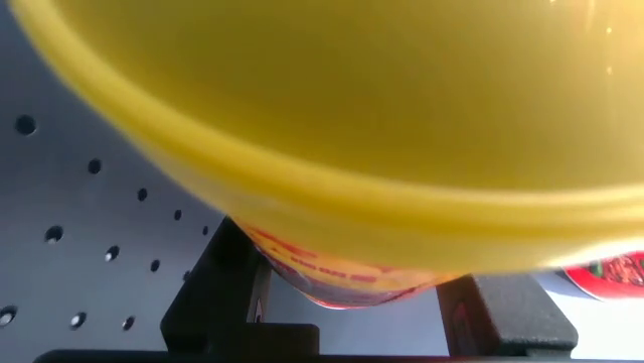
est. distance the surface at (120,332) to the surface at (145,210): 4.9 centimetres
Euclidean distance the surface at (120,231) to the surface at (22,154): 4.4 centimetres
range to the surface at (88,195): 11.4 centimetres
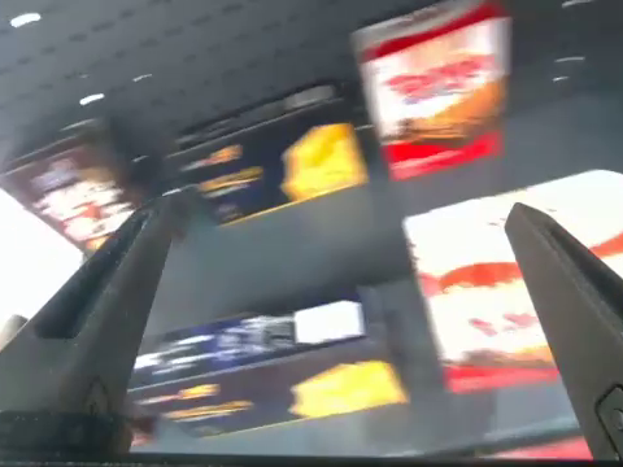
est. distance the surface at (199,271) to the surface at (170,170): 10.7 centimetres
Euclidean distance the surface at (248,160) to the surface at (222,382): 21.4 centimetres
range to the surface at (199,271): 43.0 centimetres
